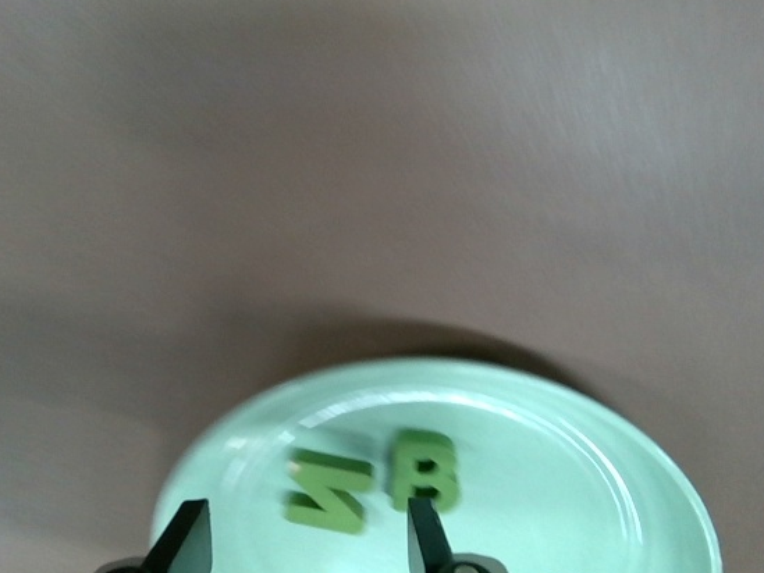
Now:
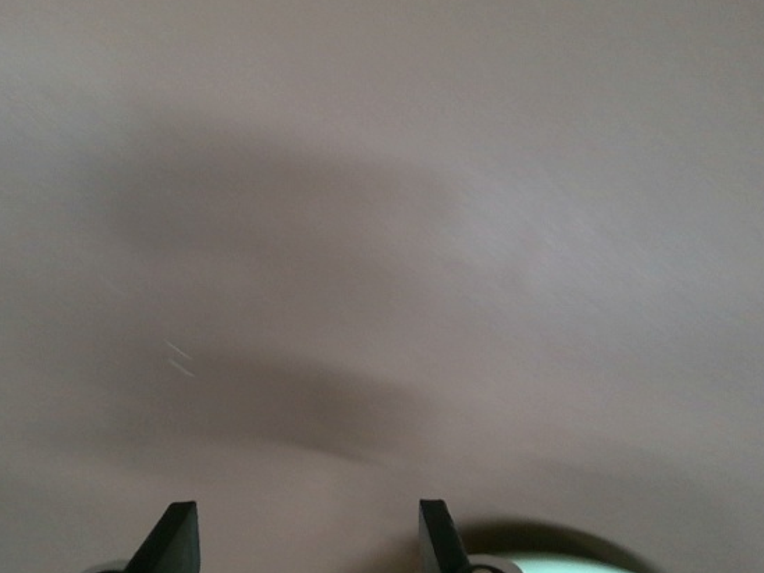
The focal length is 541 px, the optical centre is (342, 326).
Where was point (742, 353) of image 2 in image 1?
[709, 71]
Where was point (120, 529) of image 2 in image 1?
out of view
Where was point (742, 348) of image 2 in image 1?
[710, 61]
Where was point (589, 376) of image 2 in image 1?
[487, 117]
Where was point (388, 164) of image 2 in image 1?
out of view
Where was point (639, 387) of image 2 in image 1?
[557, 131]
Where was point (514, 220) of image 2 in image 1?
out of view
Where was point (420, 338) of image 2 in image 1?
[255, 73]
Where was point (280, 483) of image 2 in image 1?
[115, 280]
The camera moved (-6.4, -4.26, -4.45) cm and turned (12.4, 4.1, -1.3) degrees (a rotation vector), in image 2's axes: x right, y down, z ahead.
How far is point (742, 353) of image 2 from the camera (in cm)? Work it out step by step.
In image 1: (709, 71)
Lens distortion: small
With the camera's turn undone = (709, 71) rotated by (-12.4, -4.1, 1.3) degrees = (636, 217)
Shift in y = 217 - 353 = -136 px
Pixels from centre = 217 - 326 = -109 px
Depth = (focal length · move down - pixels from centre · move ahead) / shift = (541 · (-4.26) - (-109) · (-4.45)) / (-136) = (-2304.66 - 485.05) / (-136) = -2789.71 / (-136) = 20.5 cm
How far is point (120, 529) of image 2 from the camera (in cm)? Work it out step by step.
In image 1: out of view, so can't triangulate
Depth by eye ≈ 22.7 cm
